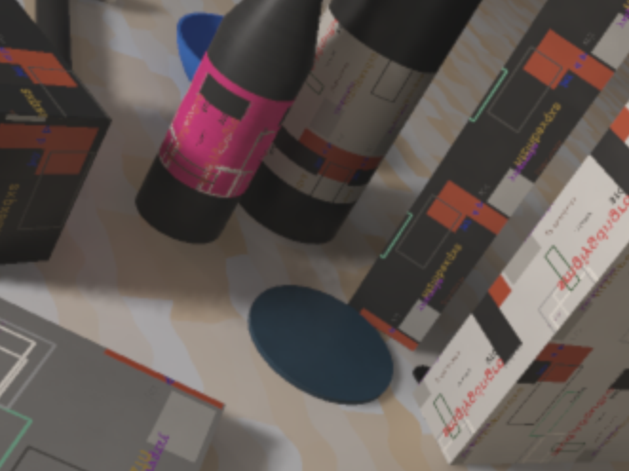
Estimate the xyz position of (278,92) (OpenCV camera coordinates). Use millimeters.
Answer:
(-20, -86, 523)

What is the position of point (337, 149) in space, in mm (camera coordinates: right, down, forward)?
(17, -60, 598)

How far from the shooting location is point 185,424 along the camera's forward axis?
1.400ft

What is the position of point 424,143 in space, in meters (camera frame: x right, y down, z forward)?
(0.119, -0.099, 0.917)

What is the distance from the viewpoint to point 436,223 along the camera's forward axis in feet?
1.824

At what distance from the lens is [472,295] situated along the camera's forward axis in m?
0.702

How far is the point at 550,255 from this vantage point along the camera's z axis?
0.476 meters

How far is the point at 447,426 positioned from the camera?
0.526 metres

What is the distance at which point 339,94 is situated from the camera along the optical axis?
0.579 m

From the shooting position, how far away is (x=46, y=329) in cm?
43.6

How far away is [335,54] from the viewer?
1.881 ft

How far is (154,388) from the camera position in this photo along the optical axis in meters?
0.437
